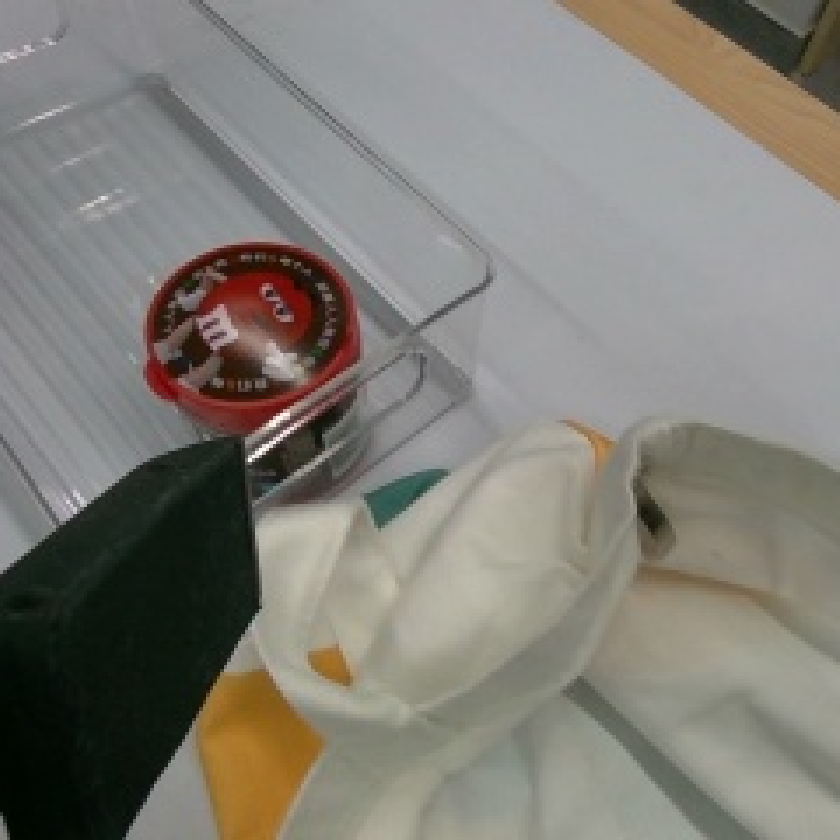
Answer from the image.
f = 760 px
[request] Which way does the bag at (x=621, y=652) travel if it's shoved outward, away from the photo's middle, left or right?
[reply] Right.
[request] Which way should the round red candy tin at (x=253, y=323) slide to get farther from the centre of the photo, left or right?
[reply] Left.
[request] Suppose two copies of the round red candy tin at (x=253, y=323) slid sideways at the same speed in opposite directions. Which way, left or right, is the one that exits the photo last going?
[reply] Right.
